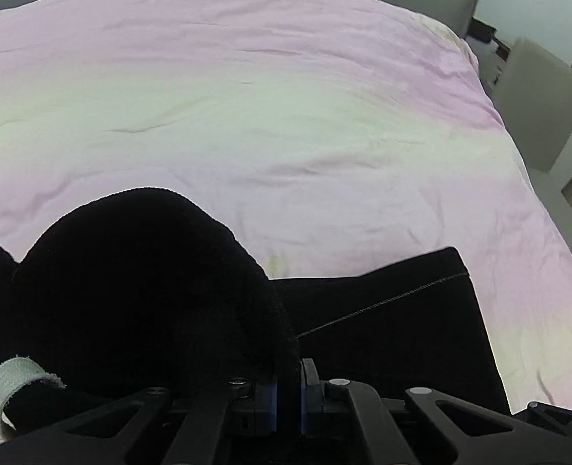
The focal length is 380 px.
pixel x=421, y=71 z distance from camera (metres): 0.752
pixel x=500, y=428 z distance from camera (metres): 0.064
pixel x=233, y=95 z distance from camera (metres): 0.553
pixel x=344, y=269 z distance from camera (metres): 0.406
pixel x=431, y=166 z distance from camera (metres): 0.570
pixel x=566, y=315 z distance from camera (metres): 0.440
